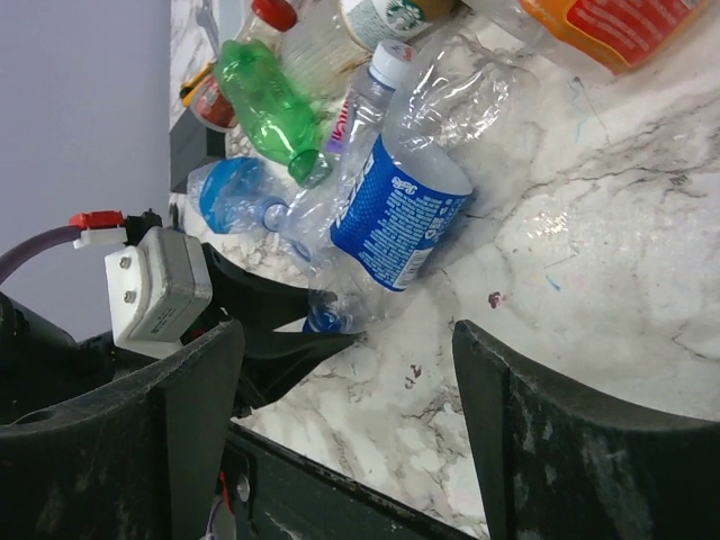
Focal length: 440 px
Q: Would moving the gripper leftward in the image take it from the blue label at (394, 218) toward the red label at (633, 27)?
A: No.
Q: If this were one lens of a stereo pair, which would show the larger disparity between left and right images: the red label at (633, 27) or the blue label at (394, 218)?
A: The red label.
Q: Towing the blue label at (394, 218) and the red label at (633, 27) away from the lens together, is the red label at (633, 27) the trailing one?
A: Yes.
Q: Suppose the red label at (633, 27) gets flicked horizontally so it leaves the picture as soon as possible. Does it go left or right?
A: Right.
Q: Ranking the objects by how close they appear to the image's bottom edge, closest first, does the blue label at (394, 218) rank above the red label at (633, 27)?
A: Yes.
